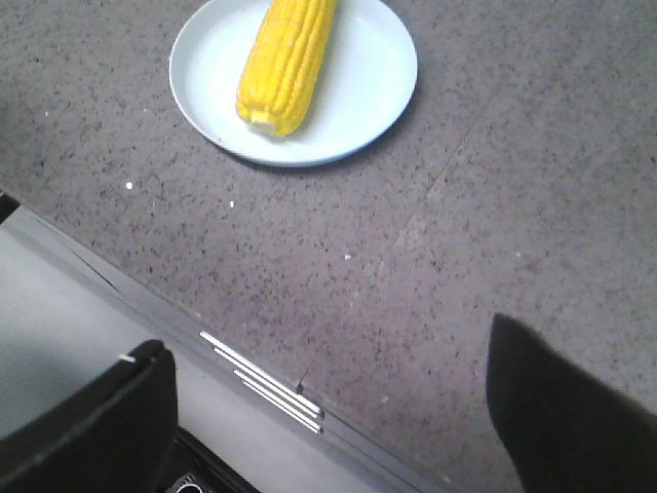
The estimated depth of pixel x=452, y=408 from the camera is 29 cm.
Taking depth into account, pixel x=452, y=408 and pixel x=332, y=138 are 20 cm apart.
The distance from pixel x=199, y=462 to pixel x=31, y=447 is 120 cm.
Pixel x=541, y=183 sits 36 cm from the camera.
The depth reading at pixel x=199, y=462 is 115 cm.
